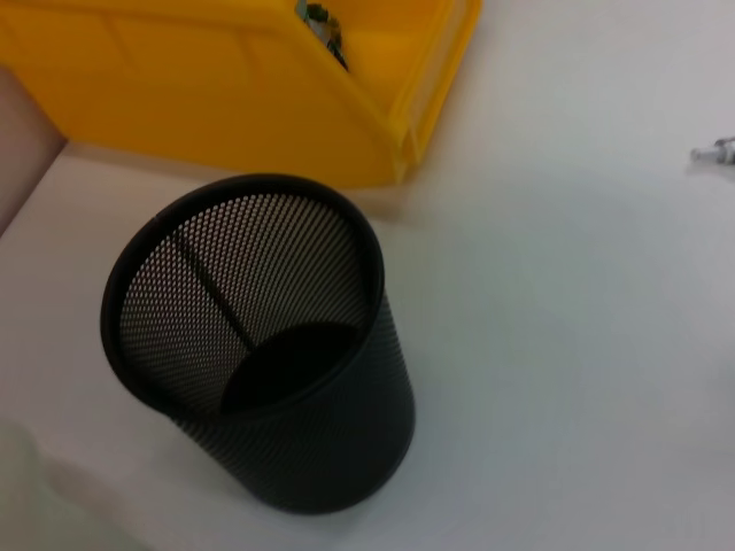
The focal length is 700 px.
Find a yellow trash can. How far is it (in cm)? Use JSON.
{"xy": [230, 92], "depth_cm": 29.9}
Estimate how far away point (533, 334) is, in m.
0.29
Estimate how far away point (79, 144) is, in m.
0.40
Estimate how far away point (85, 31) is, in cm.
29.8
